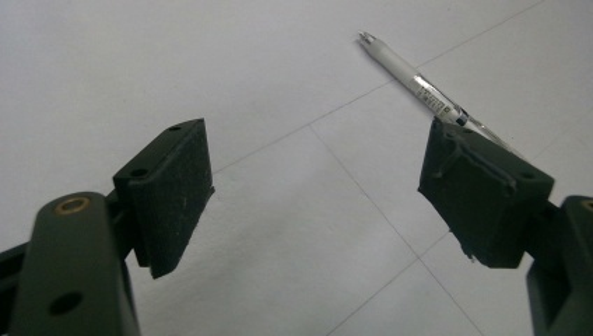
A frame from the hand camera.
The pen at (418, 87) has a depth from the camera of 7.6in.
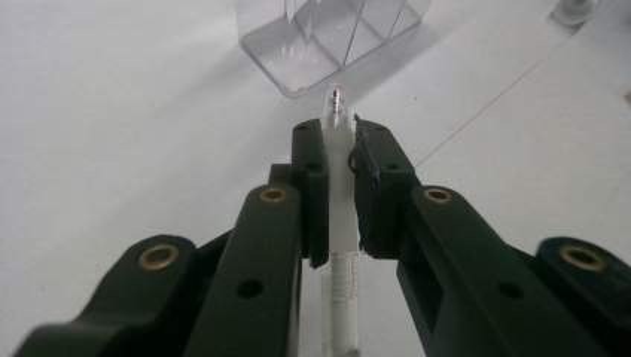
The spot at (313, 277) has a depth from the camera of 6.3in.
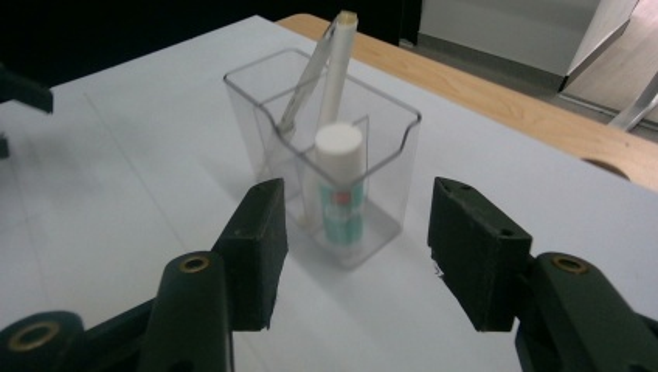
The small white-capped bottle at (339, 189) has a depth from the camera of 7.0in.
